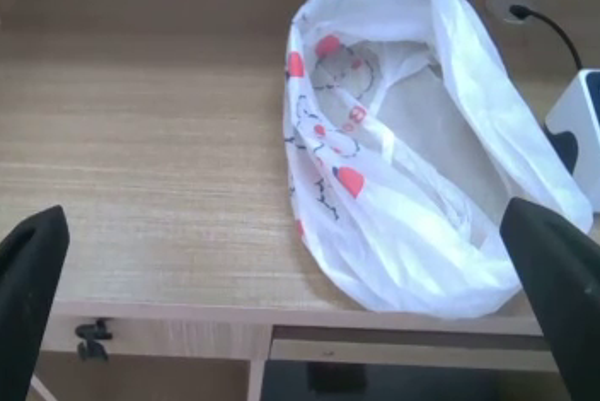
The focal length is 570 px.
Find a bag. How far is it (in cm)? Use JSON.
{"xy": [401, 185], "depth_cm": 38.2}
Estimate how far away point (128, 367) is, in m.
0.966
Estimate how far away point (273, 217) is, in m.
0.456
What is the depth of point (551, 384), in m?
0.894
